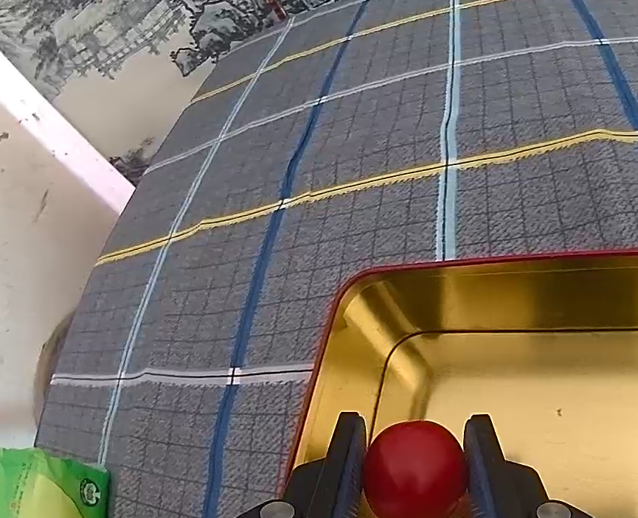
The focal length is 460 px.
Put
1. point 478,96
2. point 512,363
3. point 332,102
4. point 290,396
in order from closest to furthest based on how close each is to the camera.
point 512,363
point 290,396
point 478,96
point 332,102

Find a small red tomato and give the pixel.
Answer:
(413, 471)

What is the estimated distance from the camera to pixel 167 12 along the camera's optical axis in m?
0.594

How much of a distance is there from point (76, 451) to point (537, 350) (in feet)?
0.918

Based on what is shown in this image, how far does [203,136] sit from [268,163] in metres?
0.132

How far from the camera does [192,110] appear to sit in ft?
1.561

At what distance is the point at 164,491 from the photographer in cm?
19.6

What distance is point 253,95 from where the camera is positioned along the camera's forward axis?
0.411 metres

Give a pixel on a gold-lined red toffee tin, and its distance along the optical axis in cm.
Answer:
(630, 281), 10.7 cm

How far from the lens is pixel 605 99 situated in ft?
0.658

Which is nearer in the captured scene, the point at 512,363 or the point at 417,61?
the point at 512,363

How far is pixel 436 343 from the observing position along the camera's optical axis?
0.541ft

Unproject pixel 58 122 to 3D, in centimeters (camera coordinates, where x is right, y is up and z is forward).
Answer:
(-54.0, 28.3, 78.6)

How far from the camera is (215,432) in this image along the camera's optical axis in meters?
0.199

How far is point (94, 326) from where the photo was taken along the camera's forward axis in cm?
31.7

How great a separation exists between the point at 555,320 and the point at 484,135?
0.124 meters

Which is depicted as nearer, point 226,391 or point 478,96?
point 226,391

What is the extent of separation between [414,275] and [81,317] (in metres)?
0.307

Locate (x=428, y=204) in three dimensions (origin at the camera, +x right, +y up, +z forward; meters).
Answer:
(0.052, 0.027, 0.215)
